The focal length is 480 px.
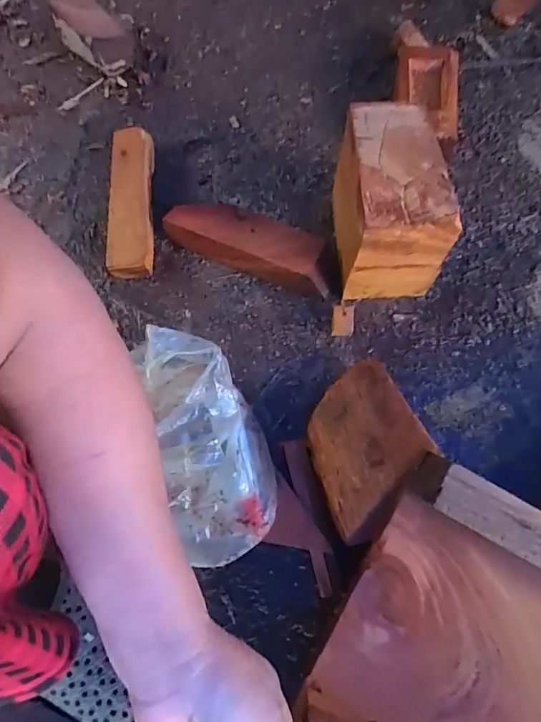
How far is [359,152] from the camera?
0.438 metres

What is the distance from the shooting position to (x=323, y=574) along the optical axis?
44.2cm

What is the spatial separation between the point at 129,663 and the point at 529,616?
11.66 inches

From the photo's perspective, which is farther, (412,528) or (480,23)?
(480,23)

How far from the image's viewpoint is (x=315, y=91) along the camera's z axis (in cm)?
66.1

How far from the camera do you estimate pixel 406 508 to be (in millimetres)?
373

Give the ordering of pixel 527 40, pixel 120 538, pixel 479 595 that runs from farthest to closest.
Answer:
pixel 527 40 → pixel 479 595 → pixel 120 538

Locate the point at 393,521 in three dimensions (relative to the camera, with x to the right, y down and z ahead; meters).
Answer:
(0.096, 0.126, 0.375)

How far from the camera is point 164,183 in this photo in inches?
24.40

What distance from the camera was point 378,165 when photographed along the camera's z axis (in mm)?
435

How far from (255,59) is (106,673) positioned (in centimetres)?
75.8

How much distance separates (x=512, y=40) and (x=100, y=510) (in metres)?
0.822

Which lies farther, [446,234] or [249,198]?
[249,198]

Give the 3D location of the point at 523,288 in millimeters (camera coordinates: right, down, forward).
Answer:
(291, -83, 550)

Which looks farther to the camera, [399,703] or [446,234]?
[446,234]

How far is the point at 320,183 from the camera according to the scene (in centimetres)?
61.1

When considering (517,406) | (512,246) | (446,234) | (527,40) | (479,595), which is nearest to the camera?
(479,595)

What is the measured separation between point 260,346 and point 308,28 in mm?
512

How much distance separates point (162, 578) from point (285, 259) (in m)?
0.357

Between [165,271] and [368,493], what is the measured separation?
0.345m

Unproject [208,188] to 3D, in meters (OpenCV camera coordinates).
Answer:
(-0.080, -0.223, 0.618)

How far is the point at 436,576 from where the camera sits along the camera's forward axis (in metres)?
0.369

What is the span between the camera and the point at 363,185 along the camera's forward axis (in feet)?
1.407
